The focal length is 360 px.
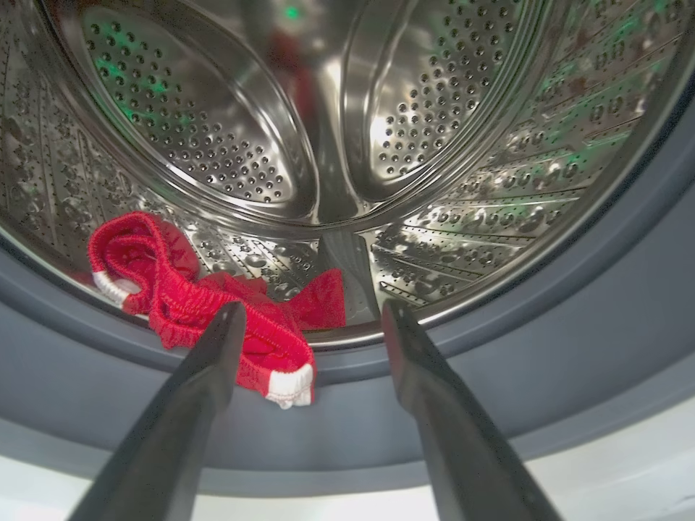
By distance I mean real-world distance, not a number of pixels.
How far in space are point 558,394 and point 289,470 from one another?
0.112m

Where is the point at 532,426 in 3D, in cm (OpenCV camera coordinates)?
(6.7, 6.0, 13.0)

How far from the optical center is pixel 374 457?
0.149 metres

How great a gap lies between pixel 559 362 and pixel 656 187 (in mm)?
63

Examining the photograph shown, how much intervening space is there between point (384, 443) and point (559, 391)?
0.071 m

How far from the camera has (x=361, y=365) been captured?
0.181 metres

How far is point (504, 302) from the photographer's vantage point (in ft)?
0.513

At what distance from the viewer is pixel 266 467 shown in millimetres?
149

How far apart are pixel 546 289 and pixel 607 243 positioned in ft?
0.087

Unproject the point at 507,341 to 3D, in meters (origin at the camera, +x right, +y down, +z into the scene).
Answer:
(0.065, 0.034, 0.150)

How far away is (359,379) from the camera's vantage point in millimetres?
178

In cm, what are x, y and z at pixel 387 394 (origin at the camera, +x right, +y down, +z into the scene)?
(1.9, 6.4, 16.7)

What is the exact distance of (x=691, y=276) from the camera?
0.103 metres

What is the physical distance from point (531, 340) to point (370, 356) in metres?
0.075

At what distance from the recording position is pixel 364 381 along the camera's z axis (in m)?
0.176

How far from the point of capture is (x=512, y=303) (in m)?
0.153

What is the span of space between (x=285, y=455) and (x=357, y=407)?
0.040 m

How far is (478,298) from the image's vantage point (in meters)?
0.168
